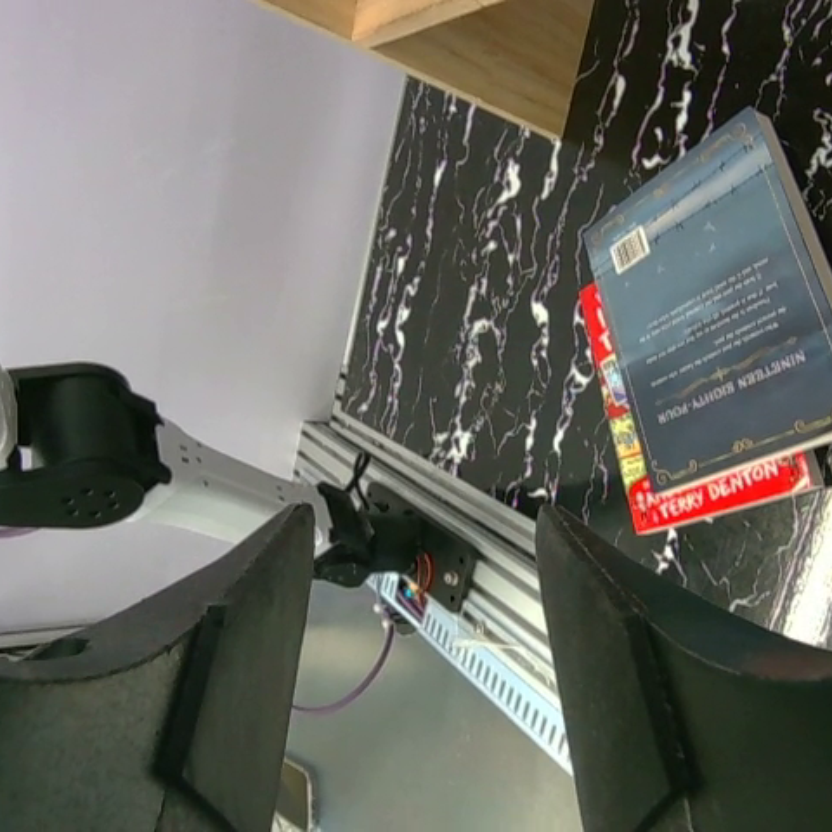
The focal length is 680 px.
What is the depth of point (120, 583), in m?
0.878
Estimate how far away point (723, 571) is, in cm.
44.8
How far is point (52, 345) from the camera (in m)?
0.750
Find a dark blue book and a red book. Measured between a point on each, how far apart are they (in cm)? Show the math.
Dark blue book: at (742, 359), depth ≈ 41.0 cm
Red book: at (758, 484), depth ≈ 41.3 cm
Gap in the image plane ≈ 7.7 cm
Depth gap = 41.3 - 41.0 = 0.3 cm
Straight-line distance = √(gap in the image plane² + depth gap²) = √(7.7² + 0.3²) = 7.7 cm
